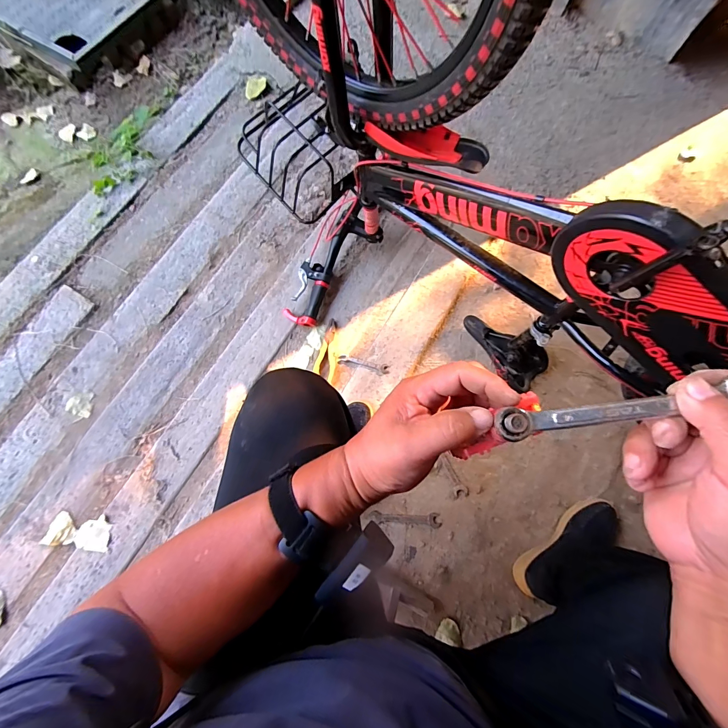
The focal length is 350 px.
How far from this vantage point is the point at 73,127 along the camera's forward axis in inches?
41.61

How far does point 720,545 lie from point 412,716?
0.714 feet

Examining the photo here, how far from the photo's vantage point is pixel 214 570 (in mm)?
256

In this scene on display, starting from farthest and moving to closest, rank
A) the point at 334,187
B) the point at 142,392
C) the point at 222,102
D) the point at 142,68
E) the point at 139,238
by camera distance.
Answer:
the point at 142,68
the point at 222,102
the point at 139,238
the point at 142,392
the point at 334,187

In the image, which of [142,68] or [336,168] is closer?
[336,168]

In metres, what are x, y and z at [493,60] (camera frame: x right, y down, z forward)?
(0.131, -0.307, 0.351)

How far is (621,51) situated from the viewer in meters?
1.081

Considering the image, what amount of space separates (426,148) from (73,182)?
105.4 centimetres

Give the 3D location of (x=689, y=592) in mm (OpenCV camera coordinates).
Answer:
(193, 136, 207)

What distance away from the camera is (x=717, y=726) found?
0.182 meters

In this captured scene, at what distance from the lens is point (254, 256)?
927 millimetres

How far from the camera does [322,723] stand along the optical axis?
0.221 m

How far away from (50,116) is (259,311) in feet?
3.143

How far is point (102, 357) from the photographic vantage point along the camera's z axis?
85.2cm

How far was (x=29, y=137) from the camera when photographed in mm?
1069

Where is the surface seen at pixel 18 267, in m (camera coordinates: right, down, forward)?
(-0.892, -0.248, 0.898)

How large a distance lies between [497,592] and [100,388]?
1.024 metres

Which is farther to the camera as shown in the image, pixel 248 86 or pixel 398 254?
pixel 248 86

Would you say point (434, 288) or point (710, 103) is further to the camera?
point (710, 103)

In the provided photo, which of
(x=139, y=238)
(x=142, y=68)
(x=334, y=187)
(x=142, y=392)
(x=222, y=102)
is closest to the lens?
(x=334, y=187)

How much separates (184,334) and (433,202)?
663 millimetres

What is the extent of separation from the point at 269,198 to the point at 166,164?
315mm

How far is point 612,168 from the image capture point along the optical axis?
39.69 inches
